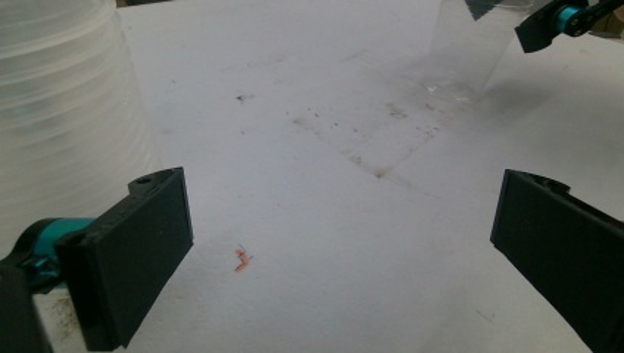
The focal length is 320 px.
Find the depth of the point at <523, 328>. (Unit: cm) Answer: 12.7
Find the depth of the point at <501, 293>. (Unit: cm) Answer: 13.7
Find the depth of the point at <590, 19>. (Unit: cm) Answer: 19.6
Find the depth of the point at <58, 37>. (Unit: cm) Answer: 8.3
Find the depth of the point at <212, 219>. (Unit: cm) Answer: 15.3
